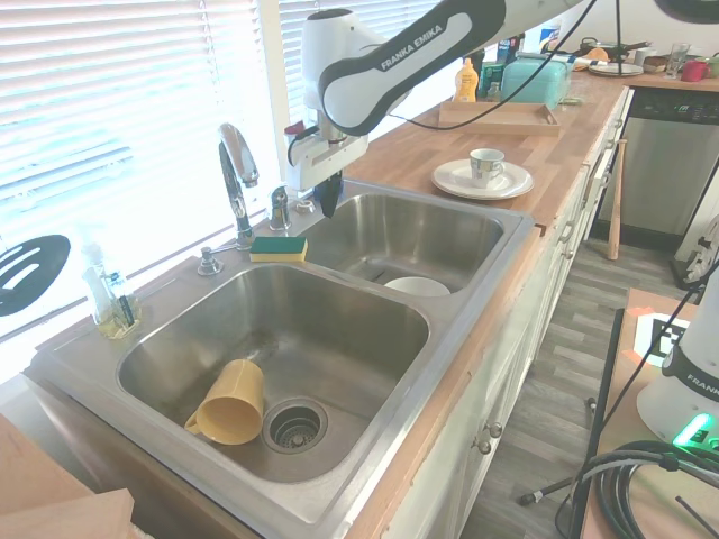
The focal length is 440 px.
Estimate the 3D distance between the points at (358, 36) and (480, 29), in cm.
20.3
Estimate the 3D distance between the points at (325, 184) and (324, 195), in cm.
3.0
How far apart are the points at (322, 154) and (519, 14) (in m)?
0.357
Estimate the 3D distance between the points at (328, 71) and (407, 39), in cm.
11.3
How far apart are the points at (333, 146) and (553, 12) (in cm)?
37.5
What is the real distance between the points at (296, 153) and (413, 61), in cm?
24.7
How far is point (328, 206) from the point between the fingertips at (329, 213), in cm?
3.0
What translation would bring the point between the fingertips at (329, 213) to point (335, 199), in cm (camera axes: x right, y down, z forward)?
1.2, -2.5, -2.5
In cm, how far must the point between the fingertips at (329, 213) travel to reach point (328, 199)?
4.7
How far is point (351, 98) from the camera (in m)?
0.563
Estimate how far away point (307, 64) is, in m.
0.658
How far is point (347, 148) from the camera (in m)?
0.790
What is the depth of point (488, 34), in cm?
49.3
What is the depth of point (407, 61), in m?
0.527
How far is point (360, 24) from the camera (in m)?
0.628
